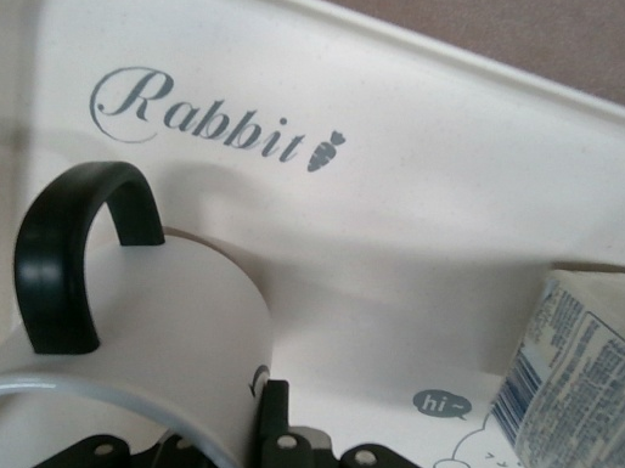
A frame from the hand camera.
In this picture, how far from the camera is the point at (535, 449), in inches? 6.6 in or so.
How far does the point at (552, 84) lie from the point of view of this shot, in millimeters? Estimated at 160 mm.
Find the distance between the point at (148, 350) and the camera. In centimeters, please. 11.1 cm or so.
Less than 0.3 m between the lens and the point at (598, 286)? yes
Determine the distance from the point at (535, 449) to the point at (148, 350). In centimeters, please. Close to 14.0 cm.
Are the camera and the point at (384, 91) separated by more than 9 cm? yes
